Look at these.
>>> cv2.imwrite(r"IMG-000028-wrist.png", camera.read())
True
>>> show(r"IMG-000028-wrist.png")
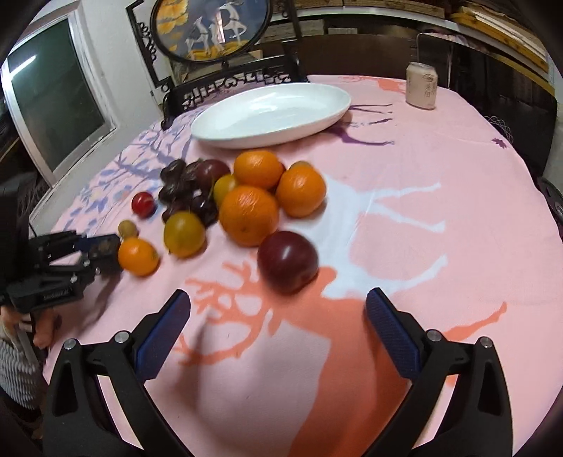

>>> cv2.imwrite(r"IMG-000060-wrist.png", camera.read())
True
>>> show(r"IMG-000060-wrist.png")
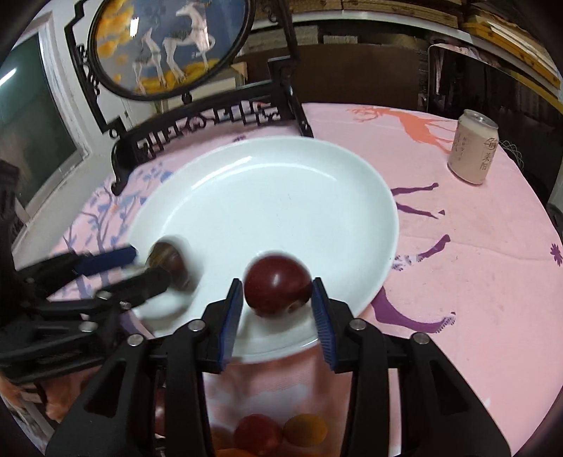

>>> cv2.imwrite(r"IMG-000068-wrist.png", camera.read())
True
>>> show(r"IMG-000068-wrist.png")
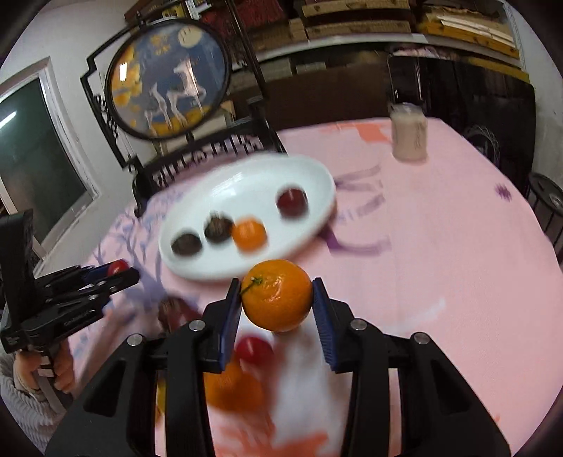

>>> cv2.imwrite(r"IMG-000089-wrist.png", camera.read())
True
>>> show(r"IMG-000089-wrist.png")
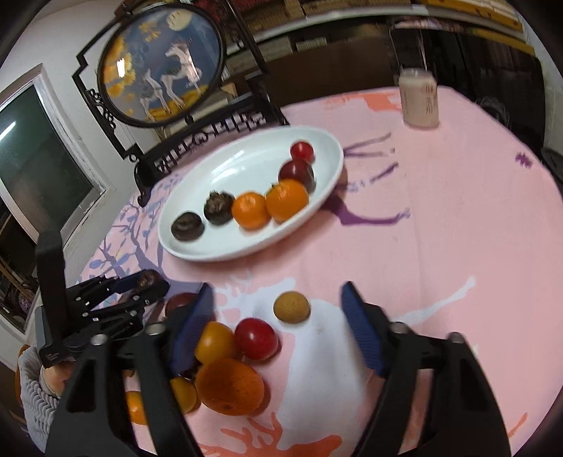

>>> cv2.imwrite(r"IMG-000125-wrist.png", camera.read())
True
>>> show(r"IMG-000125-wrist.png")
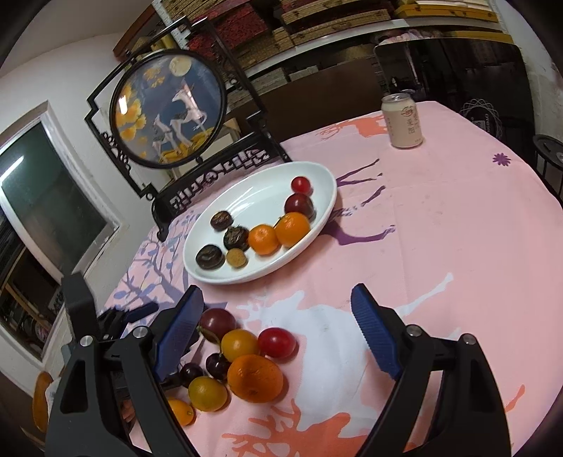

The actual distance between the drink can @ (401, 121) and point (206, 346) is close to 424 mm.
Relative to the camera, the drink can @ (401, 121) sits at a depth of 277 mm.
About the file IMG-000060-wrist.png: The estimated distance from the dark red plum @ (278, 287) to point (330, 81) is 1007 mm.
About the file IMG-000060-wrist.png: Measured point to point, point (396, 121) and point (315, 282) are 373 mm apart.
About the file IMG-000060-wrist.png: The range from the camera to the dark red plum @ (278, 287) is 115 mm.
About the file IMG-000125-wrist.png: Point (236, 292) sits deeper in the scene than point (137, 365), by 205 mm.
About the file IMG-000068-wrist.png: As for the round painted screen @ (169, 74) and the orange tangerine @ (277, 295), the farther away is the round painted screen.
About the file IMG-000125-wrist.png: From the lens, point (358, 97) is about 879 mm away.
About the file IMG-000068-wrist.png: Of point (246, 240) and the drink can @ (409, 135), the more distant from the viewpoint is the drink can @ (409, 135).
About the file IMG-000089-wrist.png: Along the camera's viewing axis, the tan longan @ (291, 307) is 141 mm out.
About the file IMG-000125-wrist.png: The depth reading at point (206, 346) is 213 mm.
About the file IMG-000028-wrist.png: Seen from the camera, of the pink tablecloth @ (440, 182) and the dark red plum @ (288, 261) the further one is the pink tablecloth.
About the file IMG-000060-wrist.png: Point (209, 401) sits 111 mm from the camera.
